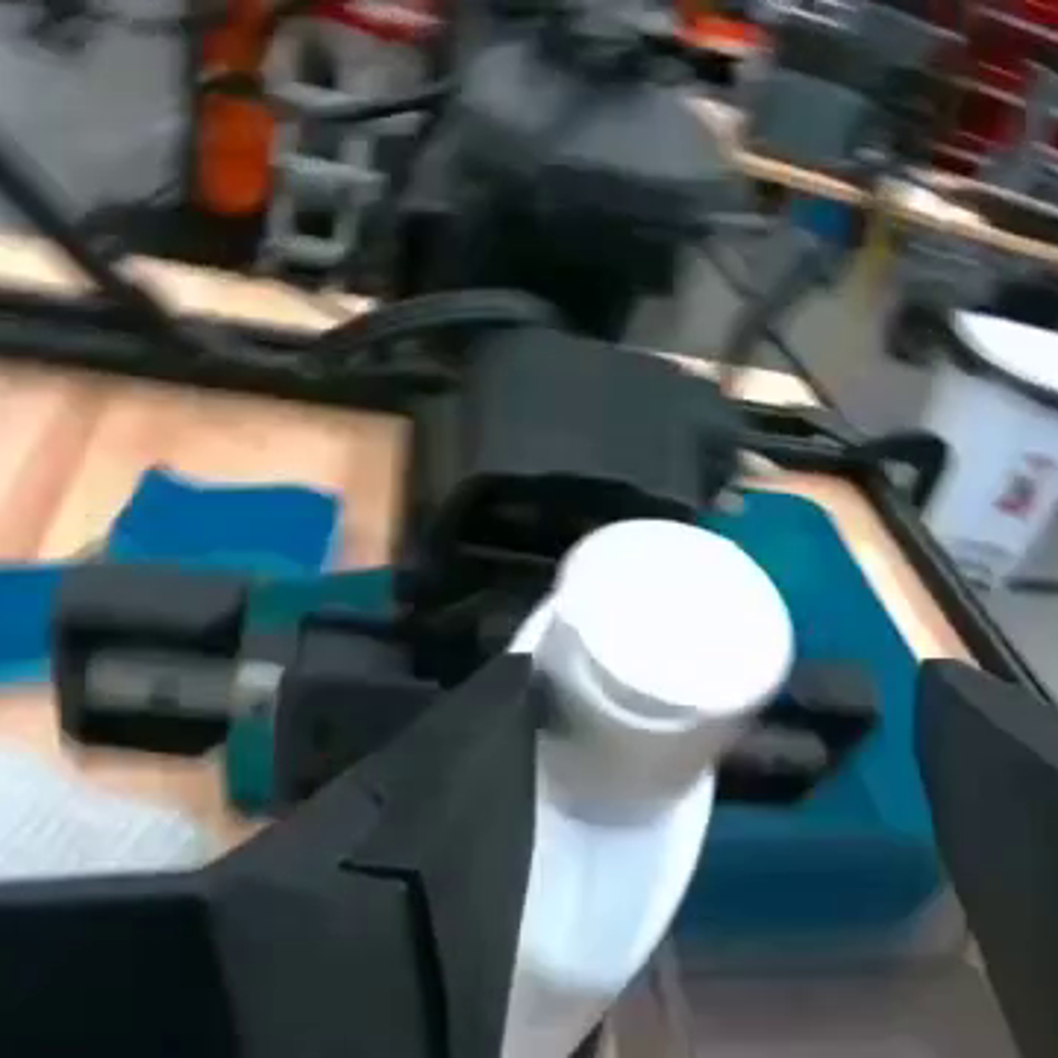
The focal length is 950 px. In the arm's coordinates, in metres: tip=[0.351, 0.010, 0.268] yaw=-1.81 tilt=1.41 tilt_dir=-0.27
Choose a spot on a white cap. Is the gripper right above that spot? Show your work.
White cap: at (656, 624)
Going straight down, the gripper lands at: (745, 696)
Offset right in the picture ≈ -0.013 m
Offset up in the picture ≈ 0.001 m
Picture right, in the arm's axes = (cos(yaw), sin(yaw)) = (cos(-1.81), sin(-1.81)) = (-0.237, -0.972)
Picture up, in the arm's axes = (-sin(yaw), cos(yaw)) = (0.972, -0.237)
Move = offset right · picture right + offset up · picture up = -0.013 · (-0.237, -0.972) + 0.001 · (0.972, -0.237) = (0.004, 0.012) m
Goal = tip + move = (0.351, 0.010) + (0.004, 0.012) = (0.355, 0.022) m
Length of the move = √(0.004² + 0.012²) = 0.013 m
Lined up (within 0.02 m)? 0.013 < 0.02, so yes
